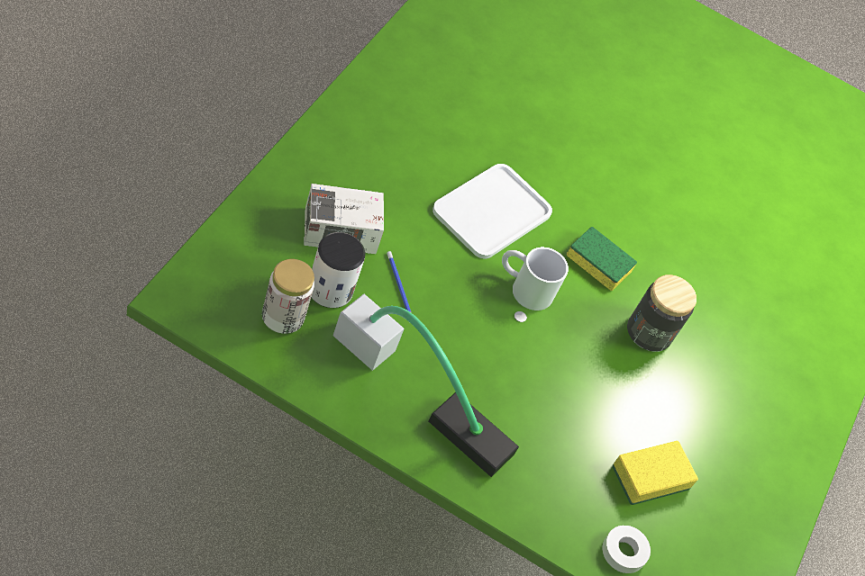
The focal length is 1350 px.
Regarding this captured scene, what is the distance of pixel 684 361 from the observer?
2.256 meters

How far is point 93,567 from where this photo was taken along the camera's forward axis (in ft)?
8.261

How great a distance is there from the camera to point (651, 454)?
82.22 inches

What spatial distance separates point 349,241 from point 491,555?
91.6 cm

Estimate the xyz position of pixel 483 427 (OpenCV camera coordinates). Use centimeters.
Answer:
(7.7, 21.3, 205.1)

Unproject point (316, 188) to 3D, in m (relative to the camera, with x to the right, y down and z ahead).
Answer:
(-0.189, -0.162, 2.198)

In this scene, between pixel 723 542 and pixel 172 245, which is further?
pixel 172 245

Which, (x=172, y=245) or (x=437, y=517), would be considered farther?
(x=172, y=245)

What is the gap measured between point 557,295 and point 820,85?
0.868 metres

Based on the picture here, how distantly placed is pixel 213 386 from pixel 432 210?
74.7cm

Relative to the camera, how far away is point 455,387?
1.911 meters

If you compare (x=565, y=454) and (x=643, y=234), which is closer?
(x=565, y=454)

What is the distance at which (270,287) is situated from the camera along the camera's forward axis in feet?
6.659

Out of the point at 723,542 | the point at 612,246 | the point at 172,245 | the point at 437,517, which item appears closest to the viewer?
the point at 723,542

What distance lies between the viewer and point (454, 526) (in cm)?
274.6

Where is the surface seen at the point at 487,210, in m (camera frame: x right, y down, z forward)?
(0.096, -0.135, 2.343)

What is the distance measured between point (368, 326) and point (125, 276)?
1021 mm

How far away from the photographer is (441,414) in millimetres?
2047

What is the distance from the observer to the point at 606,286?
90.75 inches

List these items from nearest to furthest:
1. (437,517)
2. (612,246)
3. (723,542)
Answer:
(723,542) < (612,246) < (437,517)

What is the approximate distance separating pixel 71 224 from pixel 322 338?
3.500 feet

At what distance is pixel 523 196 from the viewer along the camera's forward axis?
238.1 centimetres

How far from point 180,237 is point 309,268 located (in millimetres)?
1038
